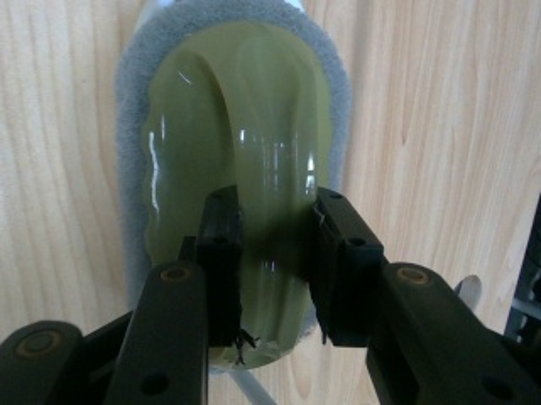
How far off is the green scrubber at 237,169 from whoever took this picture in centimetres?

From the lens, the green scrubber at 237,169 is about 9.2cm away.

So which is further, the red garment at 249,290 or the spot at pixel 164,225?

The camera can't see the red garment from here.

